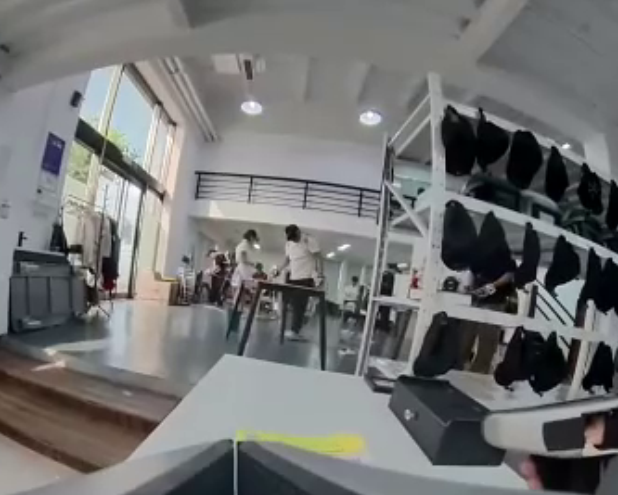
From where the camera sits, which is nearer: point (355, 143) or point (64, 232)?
point (64, 232)

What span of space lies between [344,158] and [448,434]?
726.3cm

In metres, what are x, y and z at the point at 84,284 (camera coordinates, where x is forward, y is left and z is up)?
(2.447, 2.466, -0.324)

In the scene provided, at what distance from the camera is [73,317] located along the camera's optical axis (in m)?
2.19

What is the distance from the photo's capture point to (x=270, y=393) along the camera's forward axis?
54.3cm

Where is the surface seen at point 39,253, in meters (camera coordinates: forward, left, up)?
(1.838, 2.424, 0.071)

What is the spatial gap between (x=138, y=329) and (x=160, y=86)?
5046 millimetres

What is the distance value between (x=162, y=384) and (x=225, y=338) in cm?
152.9

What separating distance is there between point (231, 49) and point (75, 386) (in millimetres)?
2441

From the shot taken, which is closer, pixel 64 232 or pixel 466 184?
pixel 466 184

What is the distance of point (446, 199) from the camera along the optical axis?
109.6cm

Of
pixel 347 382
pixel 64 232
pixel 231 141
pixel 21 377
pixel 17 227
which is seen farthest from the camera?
pixel 231 141

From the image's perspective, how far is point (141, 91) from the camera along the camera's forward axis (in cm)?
466.7

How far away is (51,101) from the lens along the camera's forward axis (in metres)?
2.20

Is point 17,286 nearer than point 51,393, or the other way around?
point 51,393

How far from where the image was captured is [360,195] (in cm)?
706.1

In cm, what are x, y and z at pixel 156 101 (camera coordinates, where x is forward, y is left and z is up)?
(530.6, 304.5, 333.6)

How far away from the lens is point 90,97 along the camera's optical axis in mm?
3144

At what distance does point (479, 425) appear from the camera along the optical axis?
37.5 cm

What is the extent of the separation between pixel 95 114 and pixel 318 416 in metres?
4.87

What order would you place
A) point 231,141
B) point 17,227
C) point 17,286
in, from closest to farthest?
1. point 17,286
2. point 17,227
3. point 231,141

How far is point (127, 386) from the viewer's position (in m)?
1.31

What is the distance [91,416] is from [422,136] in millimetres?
2256
